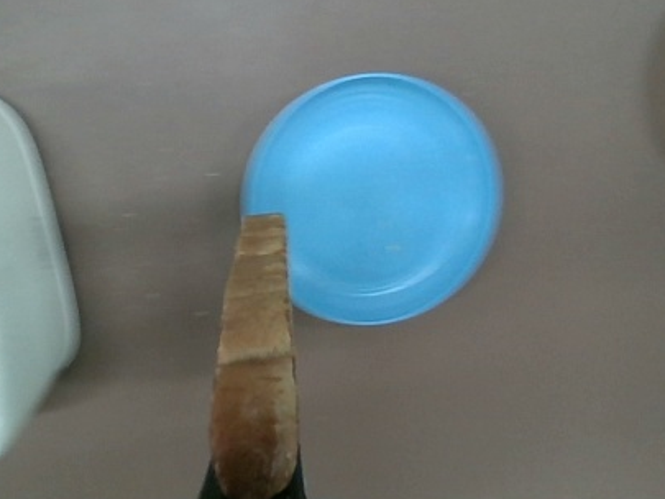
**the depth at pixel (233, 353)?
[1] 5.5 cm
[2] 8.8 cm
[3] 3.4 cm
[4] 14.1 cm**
[4]

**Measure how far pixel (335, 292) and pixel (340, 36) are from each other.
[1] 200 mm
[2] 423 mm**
[1]

